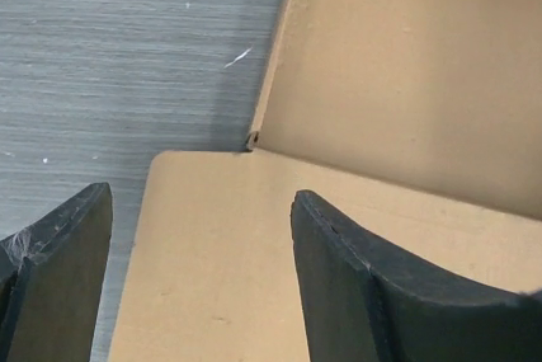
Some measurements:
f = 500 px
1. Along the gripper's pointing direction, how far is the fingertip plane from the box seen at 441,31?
Around 0.208 m forward.
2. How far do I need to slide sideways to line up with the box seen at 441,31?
That's 0.175 m right.
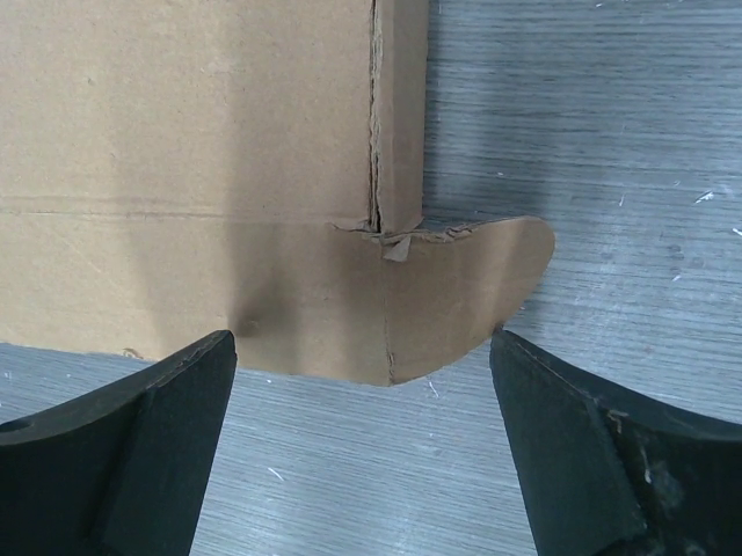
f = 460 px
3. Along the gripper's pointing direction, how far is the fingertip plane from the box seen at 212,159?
Around 0.028 m forward.
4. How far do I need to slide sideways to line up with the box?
That's 0.041 m left.
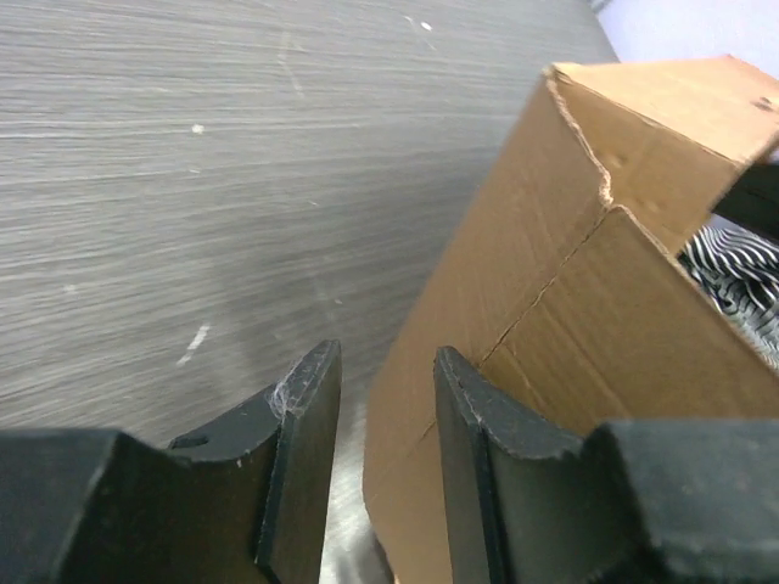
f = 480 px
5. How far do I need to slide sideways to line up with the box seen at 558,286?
That's 0.044 m right.
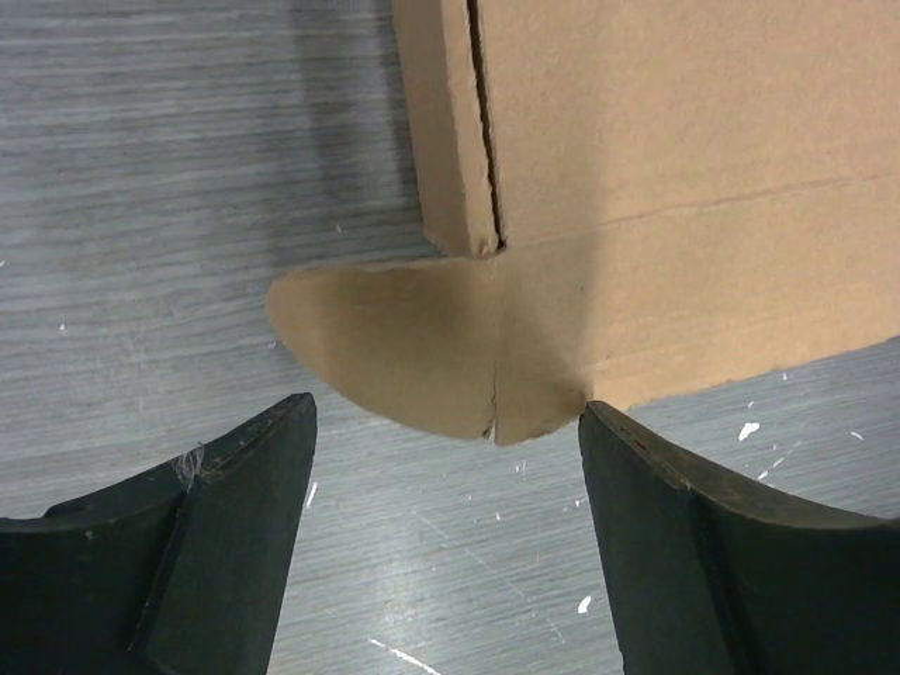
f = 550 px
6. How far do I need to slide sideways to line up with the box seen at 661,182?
That's 0.049 m right.
